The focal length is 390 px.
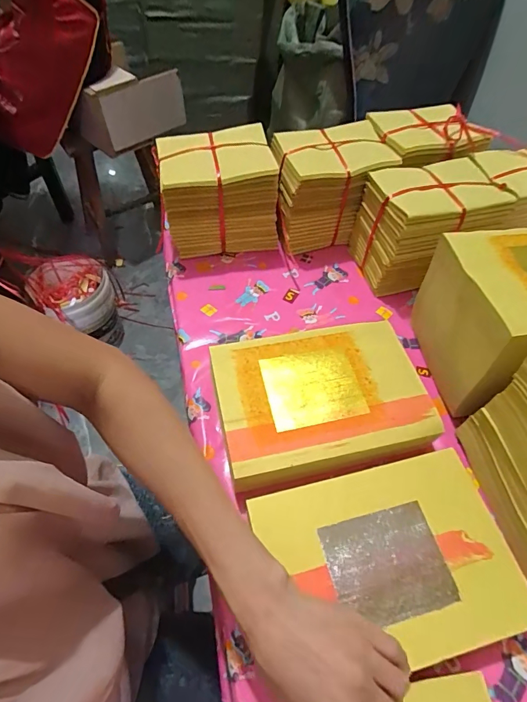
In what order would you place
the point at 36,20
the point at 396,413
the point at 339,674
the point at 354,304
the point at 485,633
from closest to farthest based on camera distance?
the point at 339,674, the point at 485,633, the point at 396,413, the point at 354,304, the point at 36,20

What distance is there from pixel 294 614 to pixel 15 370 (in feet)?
0.861

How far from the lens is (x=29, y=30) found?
108.6 centimetres

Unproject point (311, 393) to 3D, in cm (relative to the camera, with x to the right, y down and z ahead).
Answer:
(5.4, 4.8, 44.1)

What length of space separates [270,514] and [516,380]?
26.1cm

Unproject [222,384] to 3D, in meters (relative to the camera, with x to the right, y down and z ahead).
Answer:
(-0.046, 0.038, 0.442)

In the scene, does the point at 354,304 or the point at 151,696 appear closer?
the point at 151,696

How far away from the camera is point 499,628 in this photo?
0.330 metres

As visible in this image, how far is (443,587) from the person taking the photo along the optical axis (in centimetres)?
34.7

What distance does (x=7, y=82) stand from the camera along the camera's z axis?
1113mm

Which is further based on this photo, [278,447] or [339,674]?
[278,447]

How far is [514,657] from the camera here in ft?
1.137

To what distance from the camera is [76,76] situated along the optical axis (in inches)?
44.78

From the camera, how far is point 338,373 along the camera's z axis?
455mm

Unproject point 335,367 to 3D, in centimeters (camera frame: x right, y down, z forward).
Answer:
(8.5, 1.9, 46.0)

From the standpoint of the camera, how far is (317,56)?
46.15 inches

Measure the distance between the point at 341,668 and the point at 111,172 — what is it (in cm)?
226.5

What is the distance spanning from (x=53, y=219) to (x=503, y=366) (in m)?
1.900

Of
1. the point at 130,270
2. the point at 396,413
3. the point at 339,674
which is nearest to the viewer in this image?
the point at 339,674

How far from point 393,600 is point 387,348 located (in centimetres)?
25.9

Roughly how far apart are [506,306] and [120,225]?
1.754 meters

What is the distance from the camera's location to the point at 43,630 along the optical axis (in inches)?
10.15

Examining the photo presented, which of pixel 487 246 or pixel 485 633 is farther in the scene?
pixel 487 246
